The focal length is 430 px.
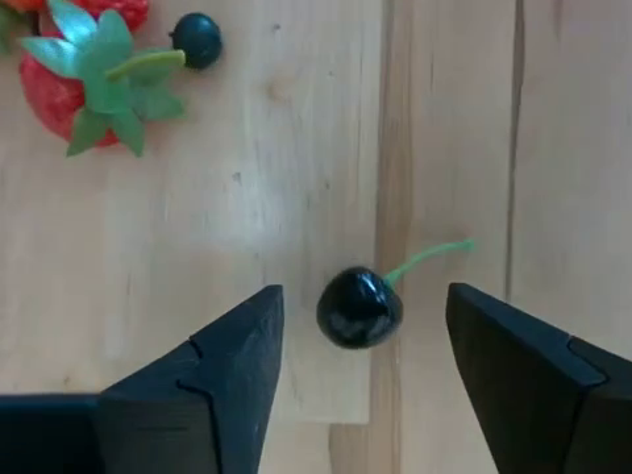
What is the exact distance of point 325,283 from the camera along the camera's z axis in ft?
0.455

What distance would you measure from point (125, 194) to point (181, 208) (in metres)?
0.018

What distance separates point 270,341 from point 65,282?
8.7cm

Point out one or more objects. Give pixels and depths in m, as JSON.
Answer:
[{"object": "dark cherry", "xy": [358, 307], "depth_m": 0.127}, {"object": "small dark berry", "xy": [196, 38], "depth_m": 0.126}, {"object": "strawberry", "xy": [83, 80], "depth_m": 0.110}]

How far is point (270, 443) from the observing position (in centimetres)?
14.1

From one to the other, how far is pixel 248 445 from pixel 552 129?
0.129 metres

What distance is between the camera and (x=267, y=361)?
8.9 cm

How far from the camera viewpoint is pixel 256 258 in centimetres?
13.9

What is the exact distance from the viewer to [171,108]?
0.419 feet

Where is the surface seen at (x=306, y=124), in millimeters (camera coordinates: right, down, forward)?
(-3, -36, 137)

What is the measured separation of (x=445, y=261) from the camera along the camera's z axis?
0.453 feet

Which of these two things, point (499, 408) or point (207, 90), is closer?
point (499, 408)

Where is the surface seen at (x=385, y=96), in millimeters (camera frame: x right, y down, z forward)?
(22, -45, 136)

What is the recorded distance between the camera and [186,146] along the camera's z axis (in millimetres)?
138

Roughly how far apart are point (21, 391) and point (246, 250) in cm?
8.6

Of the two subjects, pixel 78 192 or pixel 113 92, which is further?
pixel 78 192

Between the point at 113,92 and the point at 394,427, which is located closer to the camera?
the point at 113,92

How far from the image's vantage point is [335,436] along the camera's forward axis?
0.141 meters
